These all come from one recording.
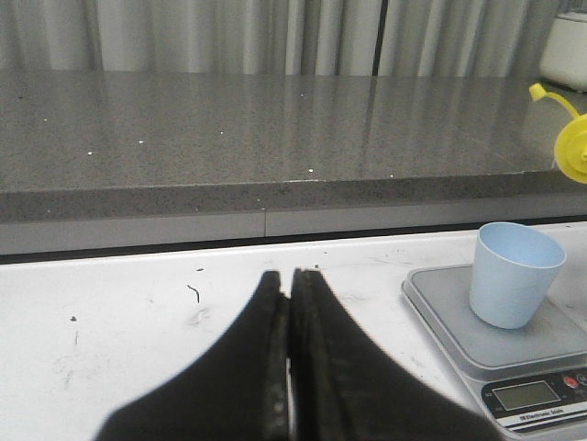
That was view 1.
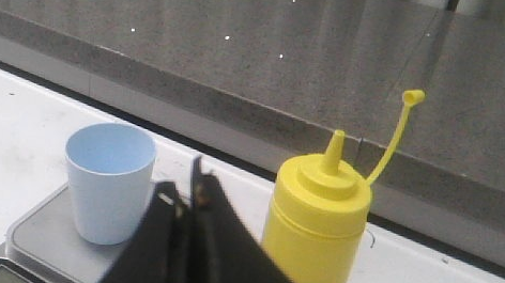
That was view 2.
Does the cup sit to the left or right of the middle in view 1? right
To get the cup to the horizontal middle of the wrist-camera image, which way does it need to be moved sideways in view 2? right
